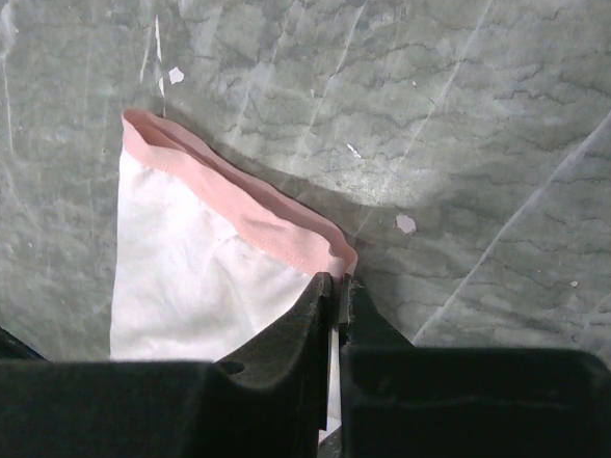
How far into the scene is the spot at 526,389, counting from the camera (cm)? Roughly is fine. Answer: 3
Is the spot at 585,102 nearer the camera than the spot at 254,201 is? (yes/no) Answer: yes
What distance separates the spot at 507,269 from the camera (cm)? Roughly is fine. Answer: 13
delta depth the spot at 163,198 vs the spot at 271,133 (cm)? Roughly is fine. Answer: 4
